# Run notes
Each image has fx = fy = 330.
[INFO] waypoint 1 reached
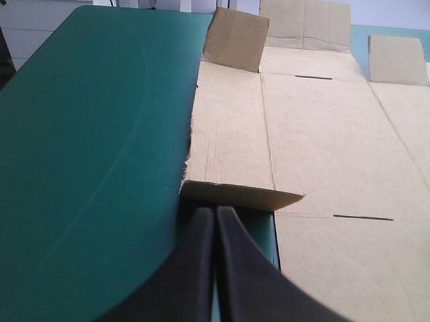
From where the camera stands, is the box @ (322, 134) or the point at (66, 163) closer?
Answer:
the point at (66, 163)
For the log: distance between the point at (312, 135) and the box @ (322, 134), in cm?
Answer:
1.7 cm
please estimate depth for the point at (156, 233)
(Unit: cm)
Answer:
30.9 cm
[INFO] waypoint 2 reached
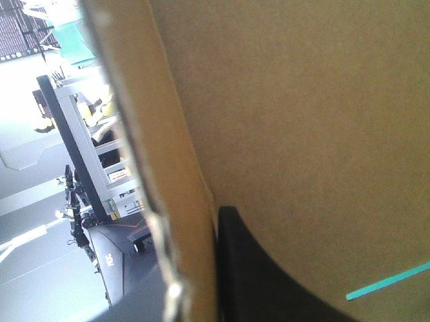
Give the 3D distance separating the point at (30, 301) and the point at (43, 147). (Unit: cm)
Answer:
238.5 cm
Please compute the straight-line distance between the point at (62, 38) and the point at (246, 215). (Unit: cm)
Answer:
409.9 cm
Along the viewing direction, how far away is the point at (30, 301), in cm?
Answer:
375.9 cm
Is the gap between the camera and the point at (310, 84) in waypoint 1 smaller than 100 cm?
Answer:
yes
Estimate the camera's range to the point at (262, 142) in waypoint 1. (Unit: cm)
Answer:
42.3 cm
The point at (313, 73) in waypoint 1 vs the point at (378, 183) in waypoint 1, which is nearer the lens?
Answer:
the point at (378, 183) in waypoint 1
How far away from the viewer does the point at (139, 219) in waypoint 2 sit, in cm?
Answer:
182.4 cm
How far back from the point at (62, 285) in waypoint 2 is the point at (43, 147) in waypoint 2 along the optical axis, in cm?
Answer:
146.6 cm
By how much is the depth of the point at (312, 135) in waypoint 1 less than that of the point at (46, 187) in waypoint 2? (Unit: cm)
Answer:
480.1 cm
